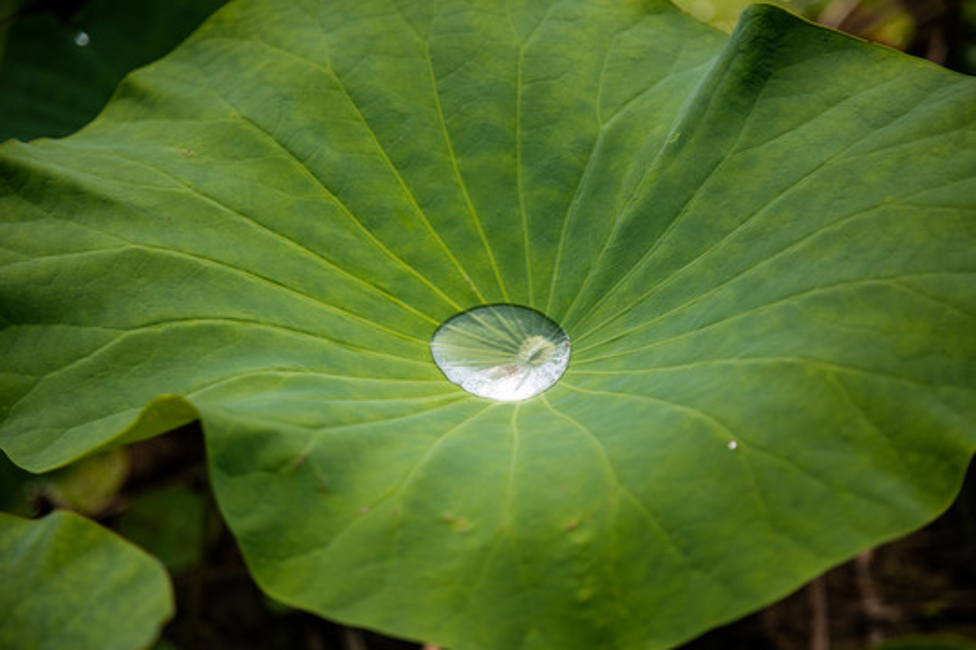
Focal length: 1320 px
The small water bead at <501, 351> length? (in inches)
=> approx. 2.0 in
